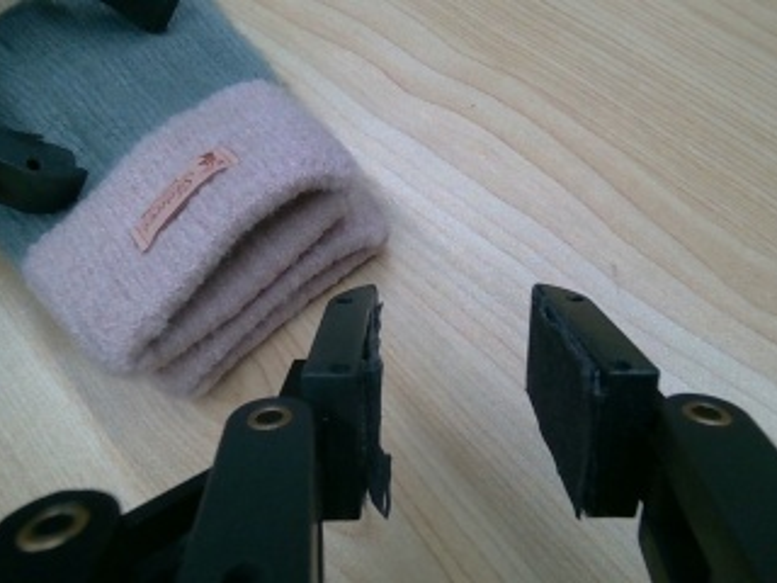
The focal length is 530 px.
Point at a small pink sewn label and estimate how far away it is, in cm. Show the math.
Location: (219, 159)
Opposite edges: (134, 240), (226, 150)
Size in pixels = √((226 − 134)² + (240 − 150)²) = 129 px
Real size ≈ 3.1 cm
Distance = focal length × real size ÷ size in pixels = 530 × 3.1 ÷ 129 = 12.7 cm
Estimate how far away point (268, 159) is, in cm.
13.0
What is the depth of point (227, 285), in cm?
13.3
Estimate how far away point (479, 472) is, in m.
0.14
